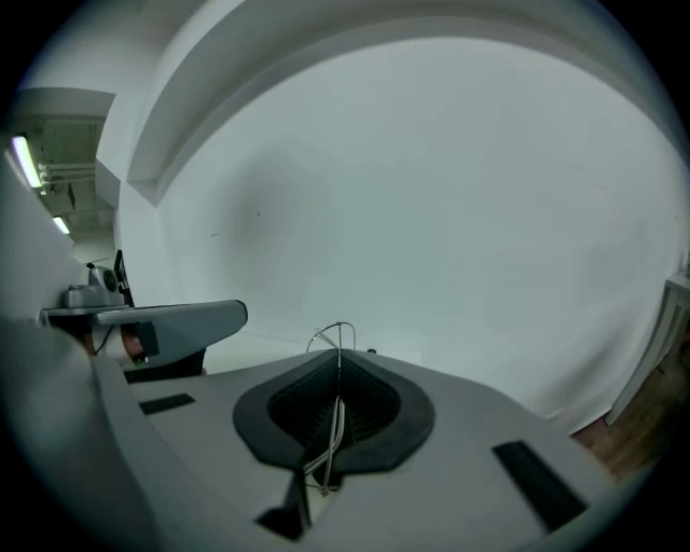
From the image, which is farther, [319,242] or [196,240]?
[196,240]

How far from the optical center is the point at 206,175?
321 millimetres

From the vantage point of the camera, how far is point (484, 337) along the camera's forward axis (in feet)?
0.72

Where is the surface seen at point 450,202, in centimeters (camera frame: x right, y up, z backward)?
(14.5, 9.7, -19.3)

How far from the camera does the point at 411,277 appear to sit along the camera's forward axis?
9.30 inches

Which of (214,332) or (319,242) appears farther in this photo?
(319,242)

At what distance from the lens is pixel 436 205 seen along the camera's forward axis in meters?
0.20

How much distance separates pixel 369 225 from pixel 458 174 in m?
0.15

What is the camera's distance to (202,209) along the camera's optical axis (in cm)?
35.3

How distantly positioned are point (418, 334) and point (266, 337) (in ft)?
1.18

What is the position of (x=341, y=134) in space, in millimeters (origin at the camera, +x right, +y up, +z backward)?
(-7, 218, -211)

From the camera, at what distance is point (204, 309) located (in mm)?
87

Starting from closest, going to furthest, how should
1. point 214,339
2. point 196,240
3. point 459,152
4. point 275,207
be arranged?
point 214,339, point 459,152, point 275,207, point 196,240

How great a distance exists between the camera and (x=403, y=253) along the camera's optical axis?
232mm

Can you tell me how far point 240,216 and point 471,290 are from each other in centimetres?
45.7

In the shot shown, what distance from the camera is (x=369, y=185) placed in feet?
0.73

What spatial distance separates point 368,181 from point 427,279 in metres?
0.17

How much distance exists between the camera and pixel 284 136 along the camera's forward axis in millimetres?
238

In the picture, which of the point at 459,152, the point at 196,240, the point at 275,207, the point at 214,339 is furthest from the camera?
the point at 196,240

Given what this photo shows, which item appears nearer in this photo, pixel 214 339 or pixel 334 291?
pixel 214 339

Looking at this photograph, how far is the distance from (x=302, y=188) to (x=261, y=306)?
0.28 m

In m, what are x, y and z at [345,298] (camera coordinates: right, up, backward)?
(0.000, -0.044, -0.280)

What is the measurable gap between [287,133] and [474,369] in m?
0.56
